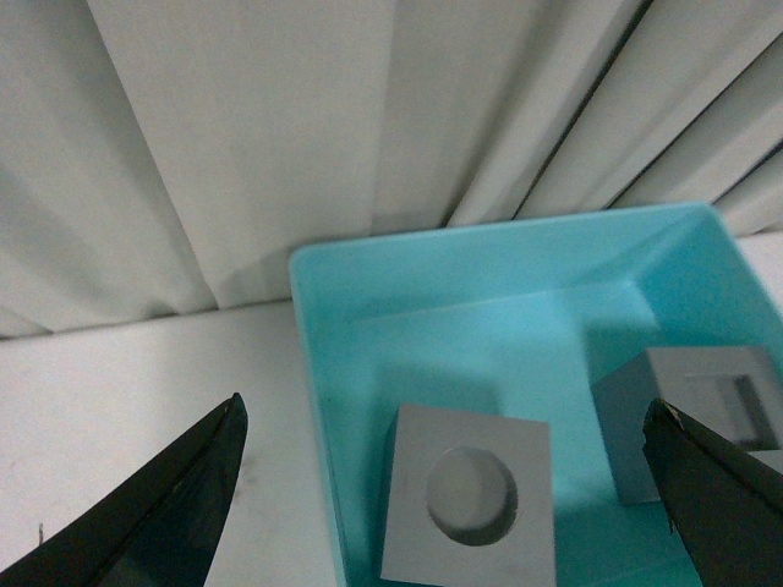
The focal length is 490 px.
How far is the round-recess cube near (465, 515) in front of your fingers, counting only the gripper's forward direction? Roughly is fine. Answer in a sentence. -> The fingertips would draw level with the round-recess cube near (465, 515) after a forward move of 4 in.
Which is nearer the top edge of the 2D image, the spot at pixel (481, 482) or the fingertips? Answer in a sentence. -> The fingertips are closer to the top edge than the spot at pixel (481, 482).
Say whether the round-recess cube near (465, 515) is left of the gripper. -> no
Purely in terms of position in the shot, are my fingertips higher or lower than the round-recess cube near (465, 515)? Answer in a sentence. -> The fingertips are higher in the shot.
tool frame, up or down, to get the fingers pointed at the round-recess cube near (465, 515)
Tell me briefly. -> The gripper should go down.
